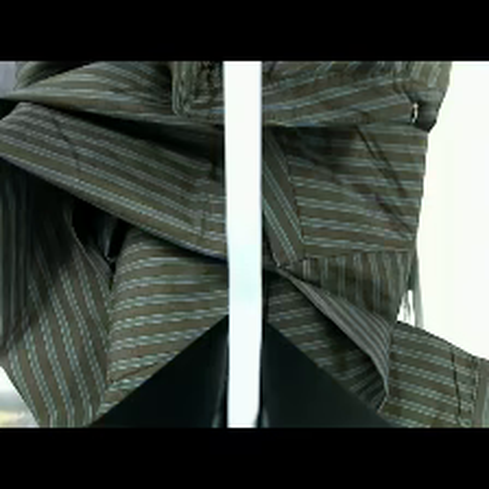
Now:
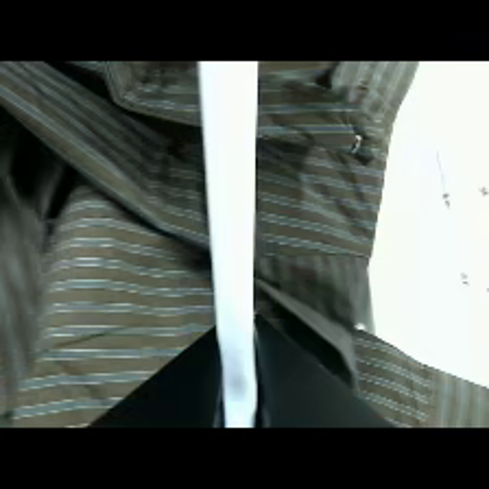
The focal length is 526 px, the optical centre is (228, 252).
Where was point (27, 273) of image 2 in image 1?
[99, 307]
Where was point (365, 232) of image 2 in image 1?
[407, 228]
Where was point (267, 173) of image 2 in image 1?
[306, 179]
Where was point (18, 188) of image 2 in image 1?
[83, 234]
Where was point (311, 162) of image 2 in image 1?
[351, 162]
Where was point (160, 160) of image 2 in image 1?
[200, 187]
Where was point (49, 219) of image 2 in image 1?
[112, 258]
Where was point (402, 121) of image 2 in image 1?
[454, 93]
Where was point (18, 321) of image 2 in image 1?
[96, 348]
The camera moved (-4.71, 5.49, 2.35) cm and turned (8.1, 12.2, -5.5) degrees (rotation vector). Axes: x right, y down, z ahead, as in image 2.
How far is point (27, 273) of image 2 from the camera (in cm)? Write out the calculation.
In image 1: (99, 307)
Lens distortion: small
With the camera's turn undone = (99, 307) rotated by (-8.1, -12.2, 5.5) degrees = (-43, 372)
Parallax in y = 372 - 273 = 99 px
Pixels from centre = 372 - 252 = 120 px
Depth = (focal length * move down - pixels from centre * move ahead) / parallax = (526 * 5.49 - 120 * 2.35) / 99 = (2887.74 - 282) / 99 = 2605.74 / 99 = 26.3 cm
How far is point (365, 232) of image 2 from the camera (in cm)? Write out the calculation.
In image 1: (407, 228)
Lens distortion: small
With the camera's turn undone = (407, 228) rotated by (-8.1, -12.2, 5.5) degrees = (287, 313)
Parallax in y = 313 - 232 = 81 px
Pixels from centre = 313 - 252 = 61 px
Depth = (focal length * move down - pixels from centre * move ahead) / parallax = (526 * 5.49 - 61 * 2.35) / 81 = (2887.74 - 143.35) / 81 = 2744.39 / 81 = 33.9 cm
